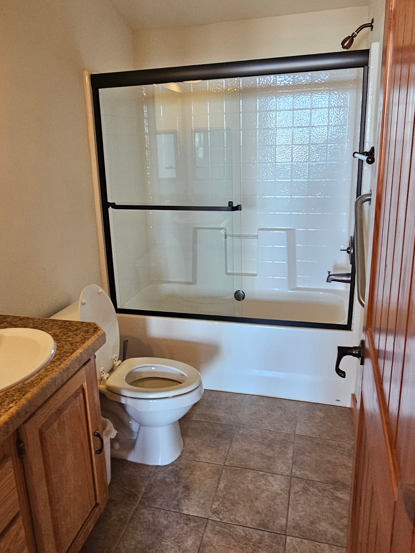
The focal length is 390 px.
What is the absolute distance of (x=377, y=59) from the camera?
71.8 inches

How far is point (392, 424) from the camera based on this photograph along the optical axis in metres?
0.63

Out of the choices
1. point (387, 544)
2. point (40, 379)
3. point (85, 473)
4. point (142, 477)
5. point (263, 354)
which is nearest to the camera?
point (387, 544)

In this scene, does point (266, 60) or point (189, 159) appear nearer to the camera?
point (266, 60)

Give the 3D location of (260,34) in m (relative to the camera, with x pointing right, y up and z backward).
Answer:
(0.37, 1.70, -2.64)

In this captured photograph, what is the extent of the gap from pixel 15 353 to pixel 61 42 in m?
1.62

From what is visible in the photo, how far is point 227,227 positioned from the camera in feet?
8.83

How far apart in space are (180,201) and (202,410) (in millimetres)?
1399

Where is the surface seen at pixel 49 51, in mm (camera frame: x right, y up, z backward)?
(-793, 1132, -1867)

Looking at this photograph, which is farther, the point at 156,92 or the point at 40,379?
the point at 156,92

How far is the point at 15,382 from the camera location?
111 centimetres

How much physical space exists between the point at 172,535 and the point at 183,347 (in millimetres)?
1122

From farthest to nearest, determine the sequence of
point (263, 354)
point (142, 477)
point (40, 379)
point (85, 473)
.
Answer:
1. point (263, 354)
2. point (142, 477)
3. point (85, 473)
4. point (40, 379)

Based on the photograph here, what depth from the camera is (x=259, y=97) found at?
2775mm

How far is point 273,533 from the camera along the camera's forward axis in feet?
5.39

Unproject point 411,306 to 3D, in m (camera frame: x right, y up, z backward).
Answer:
(0.26, -0.04, -0.50)

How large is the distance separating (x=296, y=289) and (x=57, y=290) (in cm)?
180

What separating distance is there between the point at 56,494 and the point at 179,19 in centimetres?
283

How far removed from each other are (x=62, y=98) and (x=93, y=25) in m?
0.60

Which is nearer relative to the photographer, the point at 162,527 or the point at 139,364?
the point at 162,527

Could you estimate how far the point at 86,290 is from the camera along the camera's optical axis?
184cm

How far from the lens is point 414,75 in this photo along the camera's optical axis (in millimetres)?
556

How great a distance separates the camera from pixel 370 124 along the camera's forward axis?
2.02m
